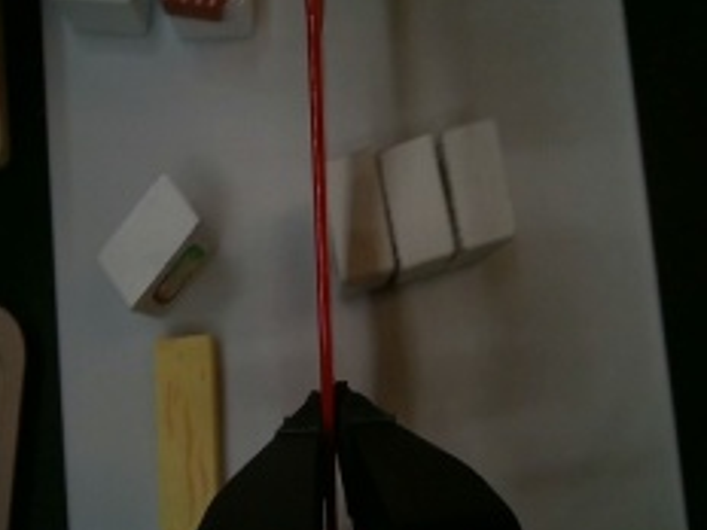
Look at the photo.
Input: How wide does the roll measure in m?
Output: 0.022 m
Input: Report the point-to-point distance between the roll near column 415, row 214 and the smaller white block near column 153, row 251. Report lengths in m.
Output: 0.103 m
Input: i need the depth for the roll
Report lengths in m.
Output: 0.182 m
